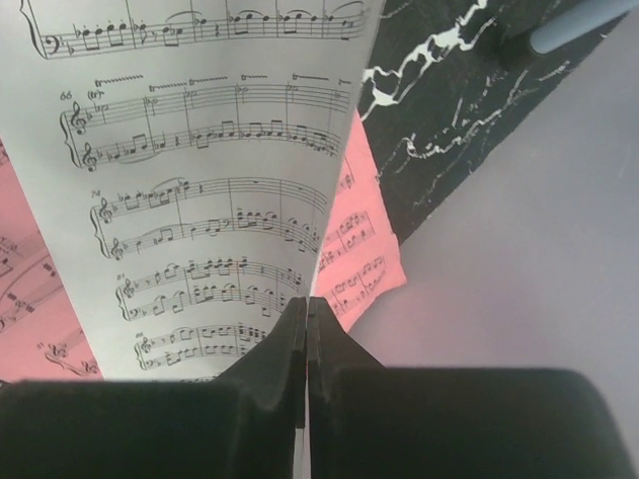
Question: quick check: the surface at (243,216) or the surface at (598,141) closer to cam?
Answer: surface at (243,216)

Question: Which is closest to the camera between the surface at (630,361) and the surface at (91,55)?
Answer: surface at (91,55)

Question: What is the depth value of the surface at (379,268) in centimeters?
Answer: 31

